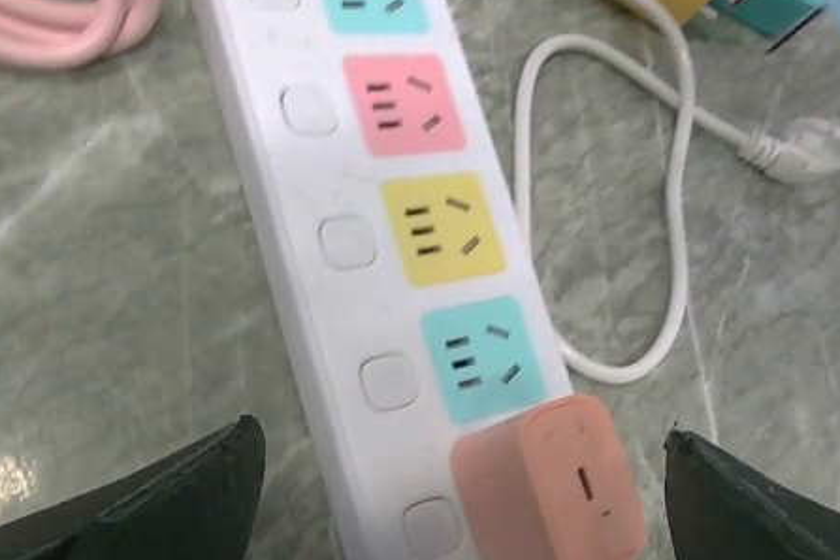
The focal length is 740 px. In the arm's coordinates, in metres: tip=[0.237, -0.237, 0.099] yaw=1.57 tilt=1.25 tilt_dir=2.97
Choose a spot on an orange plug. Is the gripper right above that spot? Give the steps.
Orange plug: at (545, 483)
Where the gripper would land: (374, 481)
Error right in the picture ~ 0.027 m
Error up in the picture ~ -0.004 m
Picture right, in the arm's axes = (cos(yaw), sin(yaw)) = (cos(1.57), sin(1.57)) = (0.001, 1.000)
Picture up, in the arm's axes = (-sin(yaw), cos(yaw)) = (-1.000, 0.001)
Move = error right * picture right + error up * picture up = 0.027 * (0.001, 1.000) + (-0.004) * (-1.000, 0.001) = (0.004, 0.027) m
Target = tip + move = (0.237, -0.237) + (0.004, 0.027) = (0.241, -0.210) m
Length of the move = sqrt(0.004**2 + 0.027**2) = 0.027 m
Lined up (within 0.02 m)? 0.027 >= 0.02, so no
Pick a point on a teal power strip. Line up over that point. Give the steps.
Teal power strip: at (784, 0)
Where the gripper would land: (374, 481)
Error right in the picture ~ 0.183 m
Error up in the picture ~ 0.239 m
Picture right, in the arm's axes = (cos(yaw), sin(yaw)) = (cos(1.57), sin(1.57)) = (0.001, 1.000)
Picture up, in the arm's axes = (-sin(yaw), cos(yaw)) = (-1.000, 0.001)
Move = error right * picture right + error up * picture up = 0.183 * (0.001, 1.000) + 0.239 * (-1.000, 0.001) = (-0.239, 0.183) m
Target = tip + move = (0.237, -0.237) + (-0.239, 0.183) = (-0.002, -0.054) m
Length of the move = sqrt((-0.239)**2 + 0.183**2) = 0.301 m
Lined up already (within 0.02 m)? 0.301 >= 0.02, so no
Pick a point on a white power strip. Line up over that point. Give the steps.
White power strip: at (415, 323)
Where the gripper would land: (374, 481)
Error right in the picture ~ 0.008 m
Error up in the picture ~ 0.046 m
Picture right, in the arm's axes = (cos(yaw), sin(yaw)) = (cos(1.57), sin(1.57)) = (0.001, 1.000)
Picture up, in the arm's axes = (-sin(yaw), cos(yaw)) = (-1.000, 0.001)
Move = error right * picture right + error up * picture up = 0.008 * (0.001, 1.000) + 0.046 * (-1.000, 0.001) = (-0.046, 0.008) m
Target = tip + move = (0.237, -0.237) + (-0.046, 0.008) = (0.191, -0.229) m
Length of the move = sqrt((-0.046)**2 + 0.008**2) = 0.047 m
Lined up already (within 0.02 m)? 0.047 >= 0.02, so no
